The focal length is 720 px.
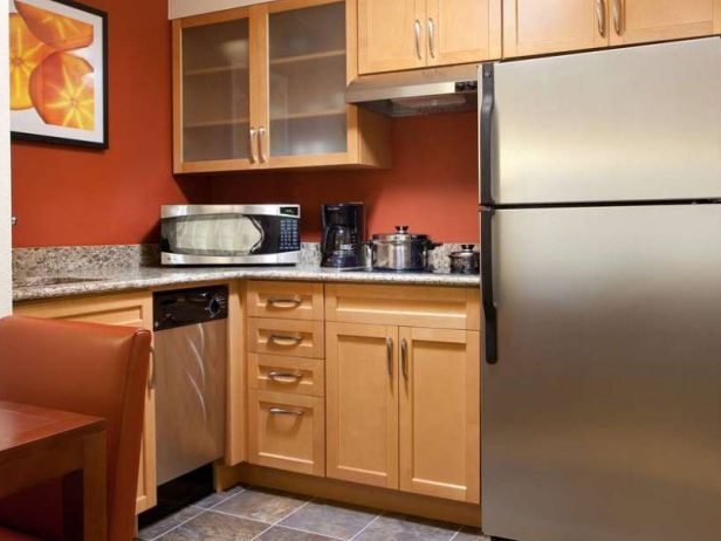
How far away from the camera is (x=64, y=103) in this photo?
2848 millimetres

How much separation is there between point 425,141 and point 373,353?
104 centimetres

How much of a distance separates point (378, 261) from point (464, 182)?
1.70 ft

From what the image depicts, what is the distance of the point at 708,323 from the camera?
2.14m

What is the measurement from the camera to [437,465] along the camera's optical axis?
8.42 feet

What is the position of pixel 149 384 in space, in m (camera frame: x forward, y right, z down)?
(2.40, -0.71, 0.38)

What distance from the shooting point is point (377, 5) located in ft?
9.49

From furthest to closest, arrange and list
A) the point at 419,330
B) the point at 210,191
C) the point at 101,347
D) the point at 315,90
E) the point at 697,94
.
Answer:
the point at 210,191, the point at 315,90, the point at 419,330, the point at 697,94, the point at 101,347

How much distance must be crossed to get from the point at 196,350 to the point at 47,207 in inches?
33.3

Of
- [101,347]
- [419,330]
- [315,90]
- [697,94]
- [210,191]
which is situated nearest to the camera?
[101,347]

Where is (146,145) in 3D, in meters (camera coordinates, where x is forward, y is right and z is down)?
(3.31, -0.99, -0.58)

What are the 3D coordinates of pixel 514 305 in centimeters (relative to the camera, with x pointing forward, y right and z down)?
(234, 50, 11)

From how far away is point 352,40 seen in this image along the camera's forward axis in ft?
9.66

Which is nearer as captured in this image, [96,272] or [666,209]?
[666,209]

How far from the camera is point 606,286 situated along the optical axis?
2222 millimetres

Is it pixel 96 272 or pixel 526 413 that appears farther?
pixel 96 272

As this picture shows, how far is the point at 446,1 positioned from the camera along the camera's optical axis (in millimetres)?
2750

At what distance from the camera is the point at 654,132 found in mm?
2160

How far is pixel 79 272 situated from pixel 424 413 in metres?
1.52

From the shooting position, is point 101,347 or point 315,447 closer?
point 101,347

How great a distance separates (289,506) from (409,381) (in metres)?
0.70

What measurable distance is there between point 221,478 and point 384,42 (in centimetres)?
187

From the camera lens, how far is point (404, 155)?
3.23m
